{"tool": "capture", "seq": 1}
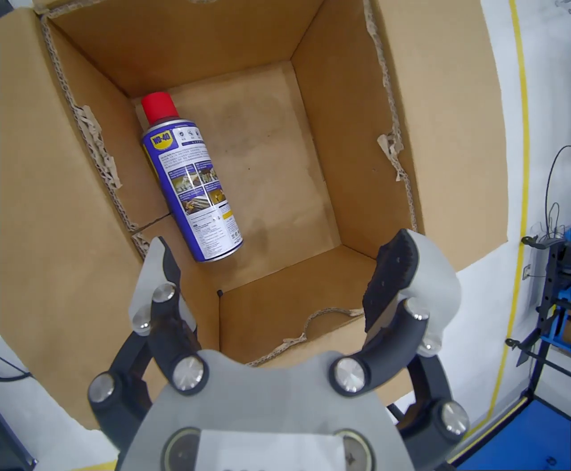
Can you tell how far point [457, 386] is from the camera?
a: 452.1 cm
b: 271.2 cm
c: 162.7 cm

c

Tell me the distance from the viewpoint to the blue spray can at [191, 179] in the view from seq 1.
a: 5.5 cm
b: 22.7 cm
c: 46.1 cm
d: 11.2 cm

b

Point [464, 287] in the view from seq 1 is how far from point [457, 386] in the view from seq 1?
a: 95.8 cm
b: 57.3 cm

a

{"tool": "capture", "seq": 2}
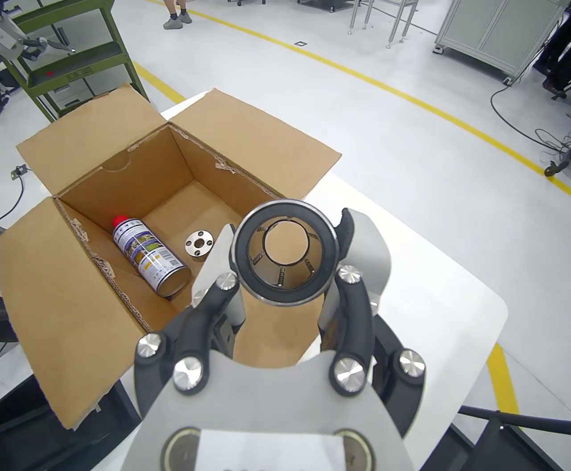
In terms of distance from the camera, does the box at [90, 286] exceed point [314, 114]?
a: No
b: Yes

a

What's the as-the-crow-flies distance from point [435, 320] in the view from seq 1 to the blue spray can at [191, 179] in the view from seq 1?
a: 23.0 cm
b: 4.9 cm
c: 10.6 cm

a

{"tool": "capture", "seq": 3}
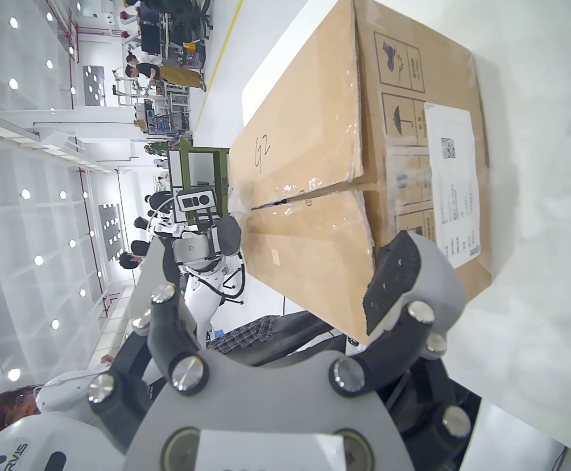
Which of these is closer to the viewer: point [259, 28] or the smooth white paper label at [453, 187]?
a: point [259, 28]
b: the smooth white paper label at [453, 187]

b

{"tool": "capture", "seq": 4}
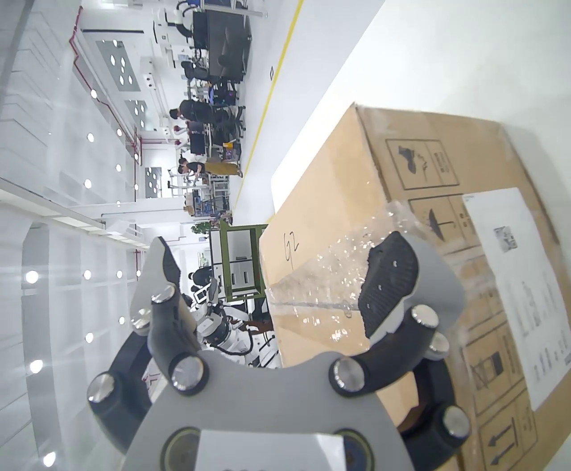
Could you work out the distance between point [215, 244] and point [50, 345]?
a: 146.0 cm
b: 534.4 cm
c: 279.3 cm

b

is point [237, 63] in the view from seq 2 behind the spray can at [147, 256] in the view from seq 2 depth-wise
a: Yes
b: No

a

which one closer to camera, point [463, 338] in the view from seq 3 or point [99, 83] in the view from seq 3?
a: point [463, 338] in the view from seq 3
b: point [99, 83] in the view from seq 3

a

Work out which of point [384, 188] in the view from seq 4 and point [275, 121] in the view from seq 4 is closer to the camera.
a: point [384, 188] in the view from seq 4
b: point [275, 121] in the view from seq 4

a

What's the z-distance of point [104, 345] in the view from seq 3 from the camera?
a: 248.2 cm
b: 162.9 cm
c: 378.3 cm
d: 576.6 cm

d

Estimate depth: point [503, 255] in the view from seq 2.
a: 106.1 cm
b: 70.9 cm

a

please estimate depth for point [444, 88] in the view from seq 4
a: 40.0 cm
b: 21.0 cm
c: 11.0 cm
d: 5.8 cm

b

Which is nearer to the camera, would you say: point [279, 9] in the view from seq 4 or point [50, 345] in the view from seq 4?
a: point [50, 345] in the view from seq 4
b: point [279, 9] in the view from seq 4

b

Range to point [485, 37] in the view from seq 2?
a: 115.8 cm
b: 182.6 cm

b

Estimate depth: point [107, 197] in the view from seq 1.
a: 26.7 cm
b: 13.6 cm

b

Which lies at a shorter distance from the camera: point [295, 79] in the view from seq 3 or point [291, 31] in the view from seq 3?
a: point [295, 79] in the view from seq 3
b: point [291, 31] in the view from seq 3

a

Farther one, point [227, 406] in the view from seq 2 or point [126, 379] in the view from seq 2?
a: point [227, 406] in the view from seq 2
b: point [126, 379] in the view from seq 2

b

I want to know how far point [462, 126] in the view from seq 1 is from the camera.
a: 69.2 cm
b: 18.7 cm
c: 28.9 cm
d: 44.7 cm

b

